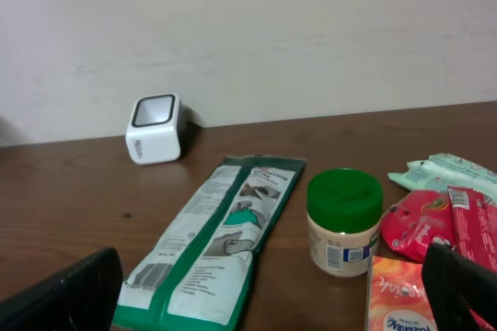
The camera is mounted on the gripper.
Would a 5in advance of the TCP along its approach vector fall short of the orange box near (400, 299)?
No
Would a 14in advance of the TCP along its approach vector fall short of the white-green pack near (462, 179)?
No
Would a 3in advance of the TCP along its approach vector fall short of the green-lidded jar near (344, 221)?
Yes
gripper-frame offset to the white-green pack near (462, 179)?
Right: 22.1cm, then down: 8.6cm, then forward: 23.1cm
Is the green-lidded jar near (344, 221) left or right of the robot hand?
Right
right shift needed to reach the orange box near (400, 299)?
Yes
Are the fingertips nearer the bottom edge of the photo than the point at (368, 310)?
No
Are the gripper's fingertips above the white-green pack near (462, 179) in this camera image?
No
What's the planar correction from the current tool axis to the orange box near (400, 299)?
Right: 10.0cm, then down: 11.4cm
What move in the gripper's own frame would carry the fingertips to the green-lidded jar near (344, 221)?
Right: 6.1cm, then down: 7.1cm, then forward: 12.9cm
